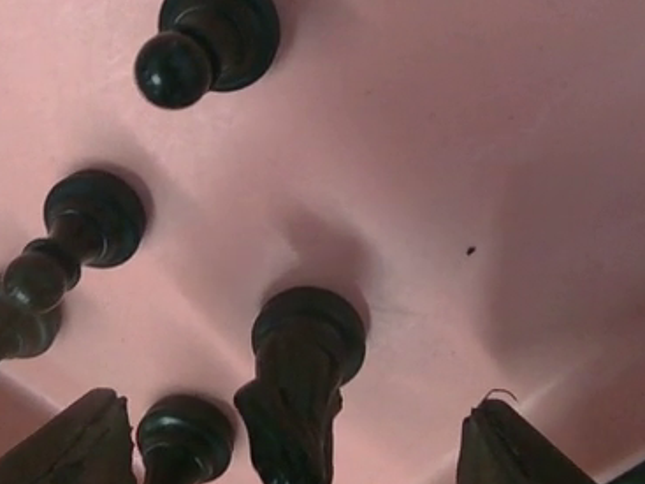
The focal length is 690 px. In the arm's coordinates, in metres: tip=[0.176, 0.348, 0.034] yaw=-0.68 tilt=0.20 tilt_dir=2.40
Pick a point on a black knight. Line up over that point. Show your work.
Black knight: pixel (299, 393)
Spot straight below the gripper: (302, 433)
Offset right in the image ≈ 0.000 m
Offset up in the image ≈ 0.008 m
Image right, in the arm's axes = (cos(yaw), sin(yaw)) = (cos(-0.68), sin(-0.68)) = (0.778, -0.629)
Image up, in the arm's axes = (-sin(yaw), cos(yaw)) = (0.629, 0.778)
Move = offset right × image right + offset up × image up = 0.000 × (0.778, -0.629) + 0.008 × (0.629, 0.778) = (0.005, 0.006) m
Goal = tip + move = (0.176, 0.348) + (0.005, 0.006) = (0.181, 0.354) m
Length of the move = √(0.005² + 0.006²) = 0.008 m
Lined up before the move (within 0.02 m)? 0.008 < 0.02, so yes
